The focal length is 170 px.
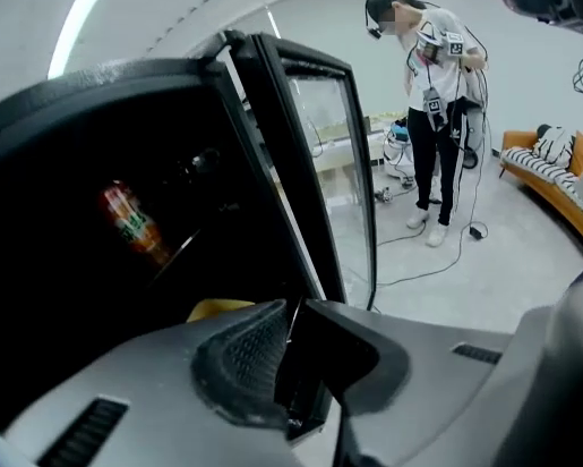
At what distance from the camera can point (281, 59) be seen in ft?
0.418

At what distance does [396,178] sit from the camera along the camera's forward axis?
167.8 centimetres

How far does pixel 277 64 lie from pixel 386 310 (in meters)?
1.057

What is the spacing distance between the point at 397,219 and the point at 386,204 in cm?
23.1

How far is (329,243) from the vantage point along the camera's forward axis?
0.262m

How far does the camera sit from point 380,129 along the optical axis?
78.73 inches

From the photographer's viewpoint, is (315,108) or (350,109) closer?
(315,108)

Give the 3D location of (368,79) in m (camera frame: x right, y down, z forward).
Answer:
(0.988, -1.926, 1.559)

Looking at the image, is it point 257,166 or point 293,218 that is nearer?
point 257,166

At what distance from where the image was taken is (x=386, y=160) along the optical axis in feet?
5.149

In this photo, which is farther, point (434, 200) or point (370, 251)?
point (434, 200)

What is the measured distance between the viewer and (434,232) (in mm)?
1022

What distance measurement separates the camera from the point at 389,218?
131.7 centimetres

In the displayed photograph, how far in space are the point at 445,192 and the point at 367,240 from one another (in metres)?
0.801

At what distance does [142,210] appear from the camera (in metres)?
0.203

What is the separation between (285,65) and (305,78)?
68 millimetres

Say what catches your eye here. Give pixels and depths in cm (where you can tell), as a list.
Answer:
- red-labelled can [134, 223]: 19.4 cm
- container [217, 307]

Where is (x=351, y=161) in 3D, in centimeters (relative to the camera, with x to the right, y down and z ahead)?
(16.7, -19.7, 43.1)
